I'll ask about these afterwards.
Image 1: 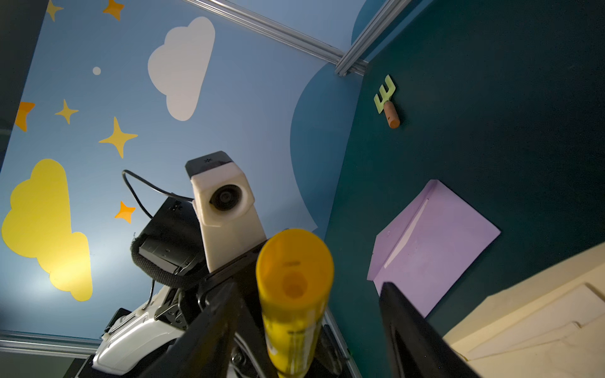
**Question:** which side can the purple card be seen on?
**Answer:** right

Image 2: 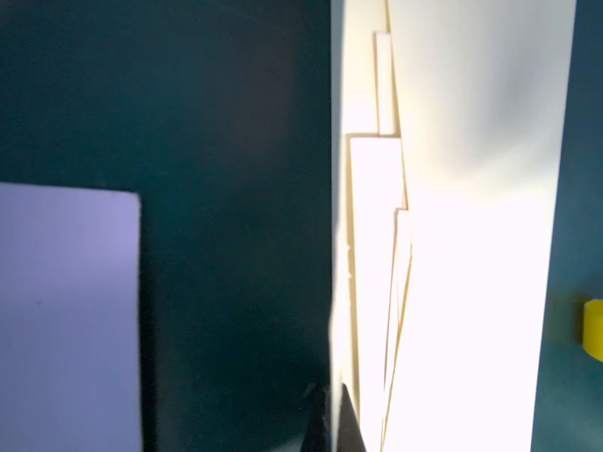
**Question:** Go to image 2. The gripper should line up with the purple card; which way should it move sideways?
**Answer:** left

